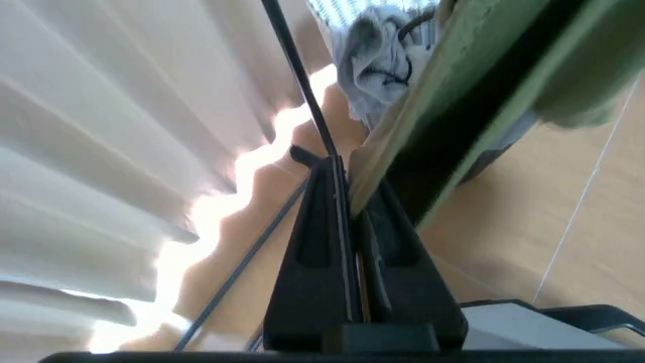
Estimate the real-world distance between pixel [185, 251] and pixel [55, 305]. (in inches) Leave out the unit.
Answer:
12.0
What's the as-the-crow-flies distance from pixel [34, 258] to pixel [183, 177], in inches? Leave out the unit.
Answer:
12.8
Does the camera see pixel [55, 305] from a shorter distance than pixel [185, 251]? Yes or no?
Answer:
Yes
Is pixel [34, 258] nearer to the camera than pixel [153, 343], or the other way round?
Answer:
pixel [34, 258]
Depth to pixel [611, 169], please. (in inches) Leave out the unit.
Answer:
31.0
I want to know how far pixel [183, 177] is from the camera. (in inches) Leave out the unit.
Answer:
32.4
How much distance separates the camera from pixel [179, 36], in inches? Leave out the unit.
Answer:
25.6
